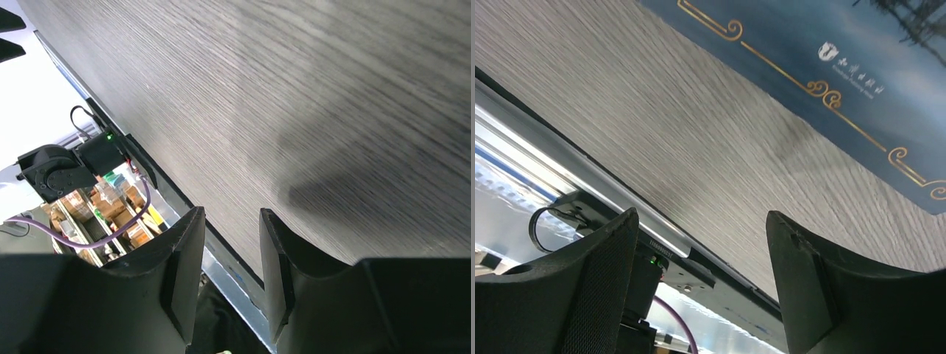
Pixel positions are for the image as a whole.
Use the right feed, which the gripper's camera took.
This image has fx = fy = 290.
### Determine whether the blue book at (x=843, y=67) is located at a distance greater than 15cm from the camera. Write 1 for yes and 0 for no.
0

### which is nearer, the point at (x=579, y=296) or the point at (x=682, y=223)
point at (x=579, y=296)

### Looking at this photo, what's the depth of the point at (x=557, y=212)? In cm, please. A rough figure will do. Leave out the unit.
28

